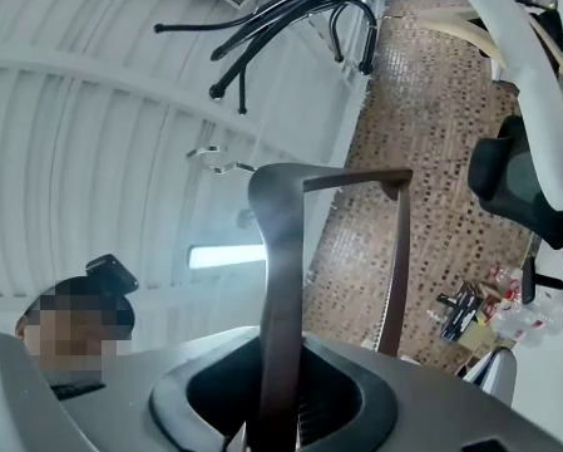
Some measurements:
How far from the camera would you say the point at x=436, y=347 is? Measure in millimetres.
Maybe 1868 mm.

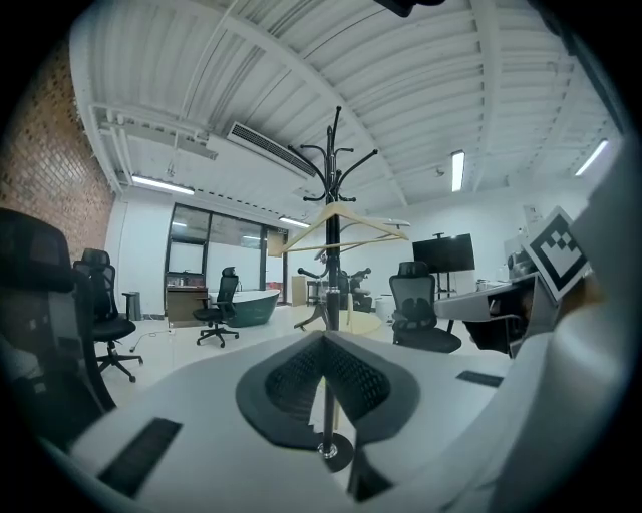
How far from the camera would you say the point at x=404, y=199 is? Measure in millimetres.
Maybe 3828 mm.

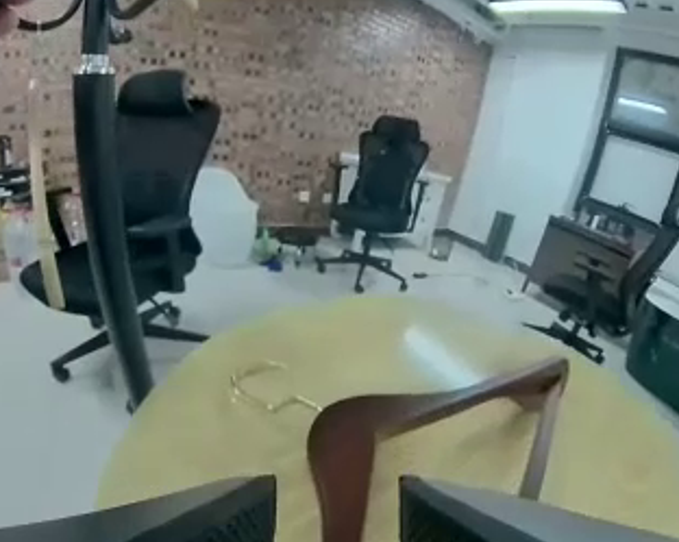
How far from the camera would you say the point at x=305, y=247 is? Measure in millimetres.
Maybe 3310 mm.

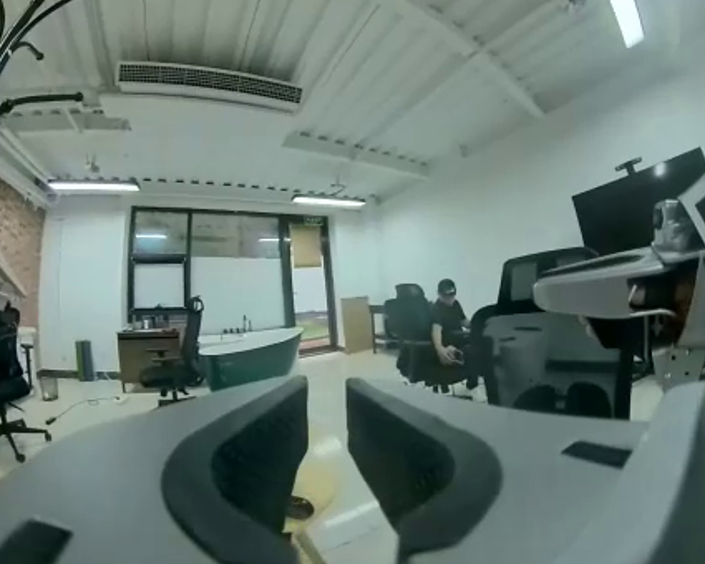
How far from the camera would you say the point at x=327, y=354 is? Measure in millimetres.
Maybe 5467 mm.

